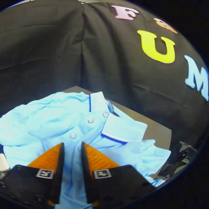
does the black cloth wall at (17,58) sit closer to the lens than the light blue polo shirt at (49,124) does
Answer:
No.
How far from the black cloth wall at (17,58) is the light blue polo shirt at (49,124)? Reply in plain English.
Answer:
The distance from the light blue polo shirt at (49,124) to the black cloth wall at (17,58) is 571 mm.
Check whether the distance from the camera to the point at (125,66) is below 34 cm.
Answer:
No.
